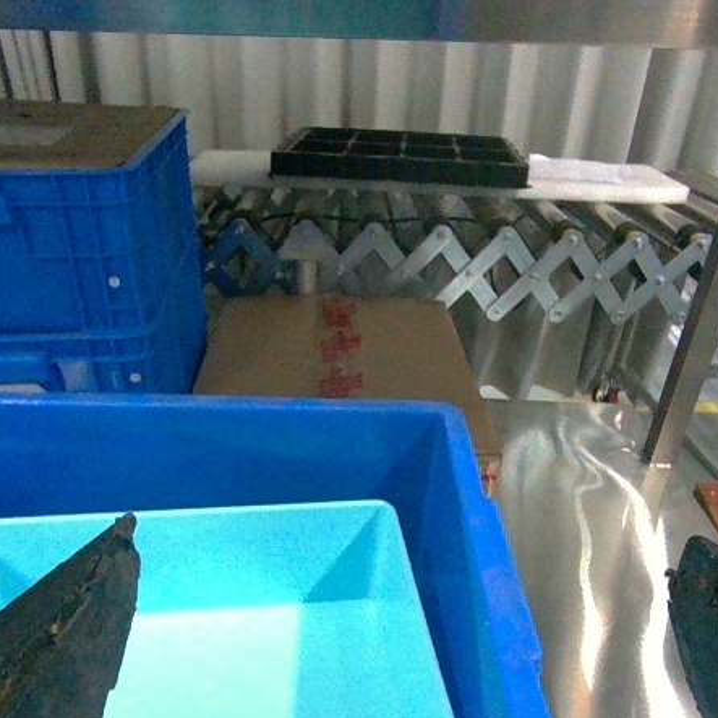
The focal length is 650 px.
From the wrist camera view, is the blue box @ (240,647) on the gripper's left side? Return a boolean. True
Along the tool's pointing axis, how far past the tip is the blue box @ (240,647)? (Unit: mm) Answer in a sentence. The forward offset of the blue box @ (240,647) from the gripper's fingertips along the gripper's pointing direction is 257 mm.
